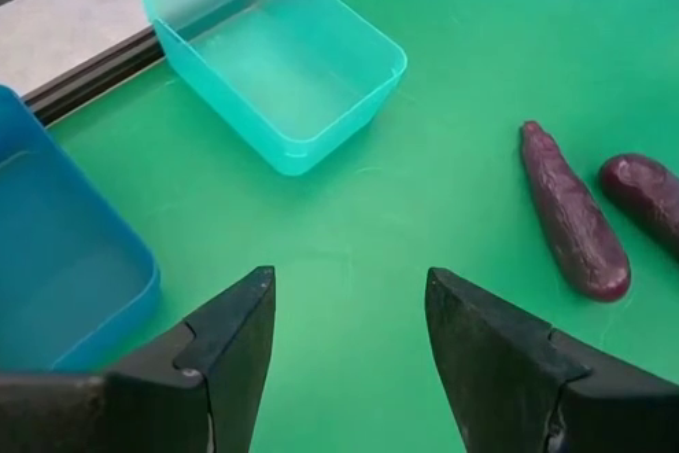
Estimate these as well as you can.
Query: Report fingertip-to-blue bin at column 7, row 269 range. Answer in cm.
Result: 28.0 cm
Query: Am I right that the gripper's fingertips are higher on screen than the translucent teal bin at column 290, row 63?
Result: no
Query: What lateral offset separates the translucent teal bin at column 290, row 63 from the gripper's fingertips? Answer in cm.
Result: left 1.9 cm
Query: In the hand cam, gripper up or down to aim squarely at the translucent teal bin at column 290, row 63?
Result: up
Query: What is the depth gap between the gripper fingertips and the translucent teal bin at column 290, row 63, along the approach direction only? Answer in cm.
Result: 32.3 cm
